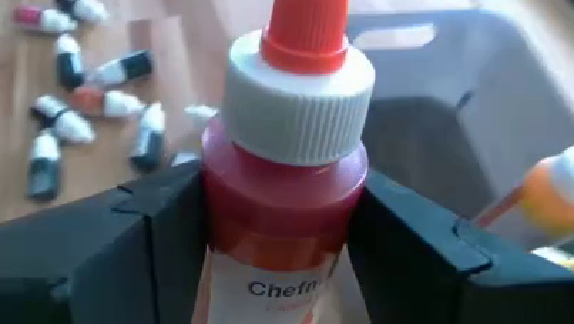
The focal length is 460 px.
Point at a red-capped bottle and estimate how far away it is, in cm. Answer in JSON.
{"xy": [282, 149], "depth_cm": 7.8}
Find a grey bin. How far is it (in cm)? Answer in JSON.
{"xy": [470, 116], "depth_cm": 33.8}
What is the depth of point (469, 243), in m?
0.07
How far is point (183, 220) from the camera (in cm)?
7.9
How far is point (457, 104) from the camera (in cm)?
34.3
